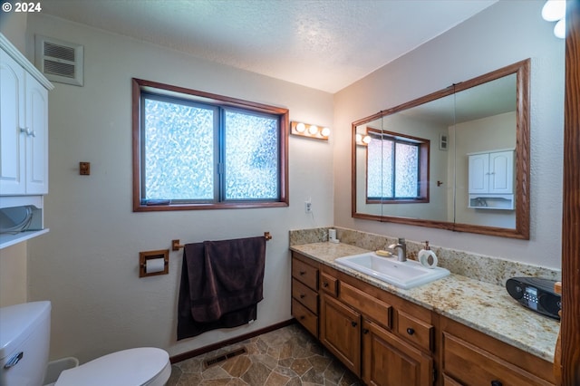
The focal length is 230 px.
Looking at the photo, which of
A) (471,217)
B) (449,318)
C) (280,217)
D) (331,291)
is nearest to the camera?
(449,318)

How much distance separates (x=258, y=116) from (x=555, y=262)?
2.32 metres

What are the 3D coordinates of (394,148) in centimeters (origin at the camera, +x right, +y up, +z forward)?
(92, 39, 203)

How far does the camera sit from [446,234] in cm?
163

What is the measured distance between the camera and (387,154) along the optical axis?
209 centimetres

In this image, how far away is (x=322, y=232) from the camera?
8.32ft

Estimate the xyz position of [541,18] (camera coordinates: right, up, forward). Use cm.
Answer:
(132, 91, 121)

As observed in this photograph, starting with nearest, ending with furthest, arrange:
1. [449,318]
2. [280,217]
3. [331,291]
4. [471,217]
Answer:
[449,318], [471,217], [331,291], [280,217]

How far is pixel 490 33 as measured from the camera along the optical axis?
1.40 metres

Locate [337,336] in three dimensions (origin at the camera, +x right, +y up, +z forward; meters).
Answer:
(0.36, -1.08, 1.75)

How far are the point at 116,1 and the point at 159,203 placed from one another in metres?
1.31

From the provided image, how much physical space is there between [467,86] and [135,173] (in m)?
2.37

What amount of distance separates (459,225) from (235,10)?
2.01m

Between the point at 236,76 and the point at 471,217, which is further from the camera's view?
the point at 236,76

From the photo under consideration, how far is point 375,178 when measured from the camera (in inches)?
85.7

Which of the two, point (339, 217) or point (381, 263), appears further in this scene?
point (339, 217)

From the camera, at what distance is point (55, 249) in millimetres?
1516

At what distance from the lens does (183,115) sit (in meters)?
2.02

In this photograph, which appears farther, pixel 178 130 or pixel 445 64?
pixel 178 130

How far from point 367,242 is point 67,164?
2.40 metres

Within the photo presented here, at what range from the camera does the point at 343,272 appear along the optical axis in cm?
168

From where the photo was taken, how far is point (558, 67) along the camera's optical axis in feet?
3.79

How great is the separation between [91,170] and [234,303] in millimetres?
1482
